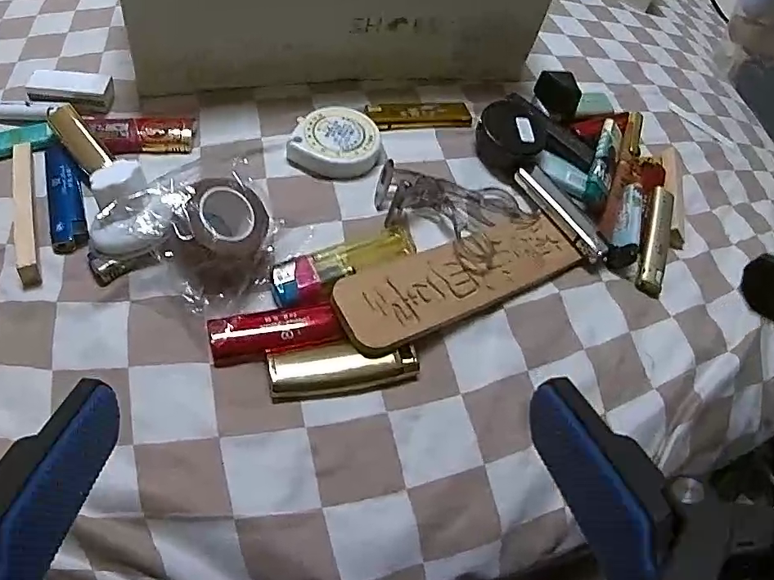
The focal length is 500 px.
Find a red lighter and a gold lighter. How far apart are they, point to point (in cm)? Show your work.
Red lighter: pixel (276, 331), depth ≈ 23.6 cm
Gold lighter: pixel (342, 372), depth ≈ 22.8 cm
Offset across the image ≈ 3.6 cm
Depth offset = 23.6 - 22.8 = 0.8 cm
Distance = sqrt(offset across the image^2 + depth offset^2) = sqrt(3.6^2 + 0.8^2) = 3.7 cm
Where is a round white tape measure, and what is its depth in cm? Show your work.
Location: (335, 143)
Edge pixels: (286, 143), (381, 143)
Size in the image = 381 - 286 = 95 px
Actual size ≈ 5.9 cm
Distance = focal length * actual size / size in the image = 500 * 5.9 / 95 = 31.1 cm
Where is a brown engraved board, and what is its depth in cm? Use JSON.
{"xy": [456, 290], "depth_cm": 25.4}
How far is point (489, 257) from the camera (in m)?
0.270
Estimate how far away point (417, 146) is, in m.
0.328
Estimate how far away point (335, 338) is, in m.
0.242
